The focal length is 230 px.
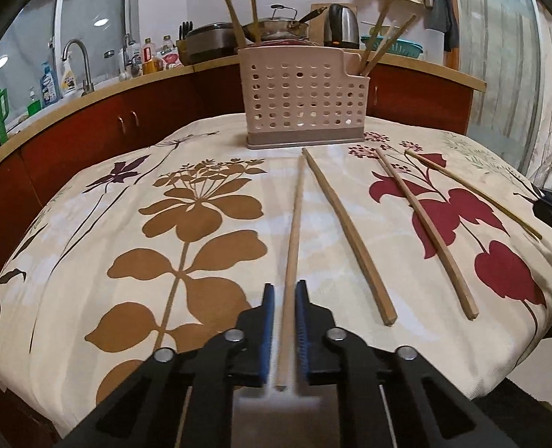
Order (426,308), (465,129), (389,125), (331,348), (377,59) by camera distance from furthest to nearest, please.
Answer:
1. (465,129)
2. (389,125)
3. (377,59)
4. (426,308)
5. (331,348)

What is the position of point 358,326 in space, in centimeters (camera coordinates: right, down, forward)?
(4.5, 5.6, 11.1)

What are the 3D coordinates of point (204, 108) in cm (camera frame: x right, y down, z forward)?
(-33.9, -54.4, 94.6)

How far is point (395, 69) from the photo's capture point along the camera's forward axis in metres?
0.534

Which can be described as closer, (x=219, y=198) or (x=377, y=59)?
(x=219, y=198)

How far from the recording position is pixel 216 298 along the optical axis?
133 mm

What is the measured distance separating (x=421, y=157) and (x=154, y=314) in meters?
0.364

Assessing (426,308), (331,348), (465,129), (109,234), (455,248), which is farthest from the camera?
(465,129)

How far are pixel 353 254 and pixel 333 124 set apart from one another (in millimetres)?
232

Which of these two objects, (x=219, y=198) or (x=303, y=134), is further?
(x=303, y=134)

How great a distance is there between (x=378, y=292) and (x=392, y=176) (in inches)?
6.78

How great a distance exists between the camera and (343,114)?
30.2 centimetres

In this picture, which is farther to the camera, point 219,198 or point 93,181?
point 93,181

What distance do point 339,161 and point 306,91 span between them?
0.355 feet

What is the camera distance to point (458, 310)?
10.5cm

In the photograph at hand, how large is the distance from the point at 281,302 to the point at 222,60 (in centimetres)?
98.2

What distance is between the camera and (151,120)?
0.734m

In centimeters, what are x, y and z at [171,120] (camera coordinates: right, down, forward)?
(-44.1, -43.7, 82.8)

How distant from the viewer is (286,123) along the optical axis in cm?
30.3

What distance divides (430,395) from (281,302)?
9.6cm

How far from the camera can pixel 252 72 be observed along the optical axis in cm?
25.0

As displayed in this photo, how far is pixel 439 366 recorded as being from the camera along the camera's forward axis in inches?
3.20

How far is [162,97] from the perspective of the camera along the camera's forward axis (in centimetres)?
74.2
